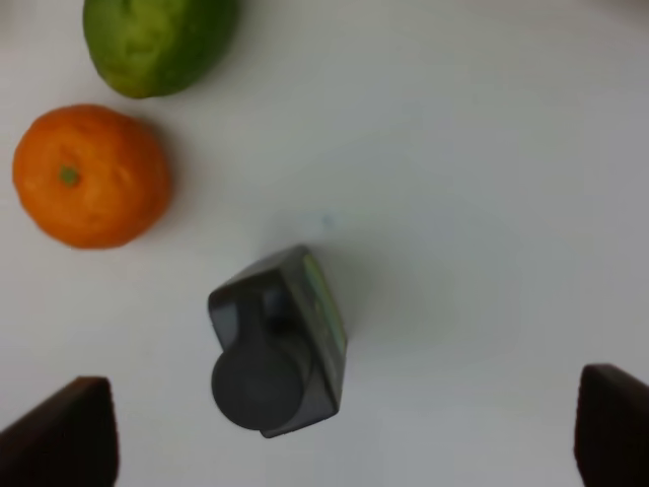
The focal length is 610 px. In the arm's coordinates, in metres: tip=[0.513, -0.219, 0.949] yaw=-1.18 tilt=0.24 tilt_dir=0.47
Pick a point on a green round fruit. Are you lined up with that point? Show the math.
Green round fruit: pixel (157, 42)
Where the gripper would land: (338, 245)
Gap right in the picture ≈ -0.080 m
Gap up in the picture ≈ 0.096 m
Picture right, in the arm's axes = (cos(yaw), sin(yaw)) = (cos(-1.18), sin(-1.18)) = (0.381, -0.925)
Picture up, in the arm's axes = (-sin(yaw), cos(yaw)) = (0.925, 0.381)
Move = gap right × picture right + gap up × picture up = -0.080 × (0.381, -0.925) + 0.096 × (0.925, 0.381) = (0.058, 0.111) m
Target = tip + move = (0.513, -0.219) + (0.058, 0.111) = (0.571, -0.108) m
Length of the move = √(0.058² + 0.111²) = 0.125 m
Lined up (within 0.02 m)? 0.125 ≥ 0.02, so no
